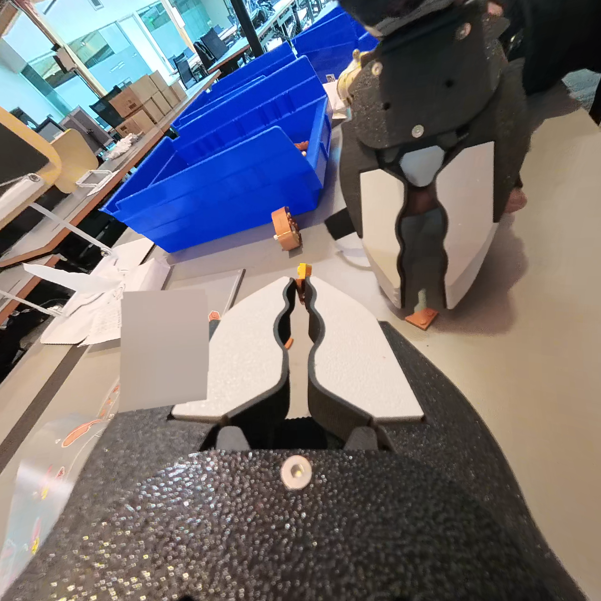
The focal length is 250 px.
Checking: how far is point (511, 157) from my camera right now? Answer: 12.6 cm.
Where along the depth axis is point (79, 454), counting from the camera? Answer: 19.0 cm.
Determine the distance from point (593, 253) to point (532, 212). Answer: 5.0 cm.
Give me the depth of point (278, 12). Answer: 342.9 cm.
How far away from the viewer does point (532, 212) sit? Answer: 19.0 cm.
what depth is point (368, 86) at Answer: 14.4 cm.
How far off is point (341, 375) from whoever took this picture? Answer: 7.4 cm.
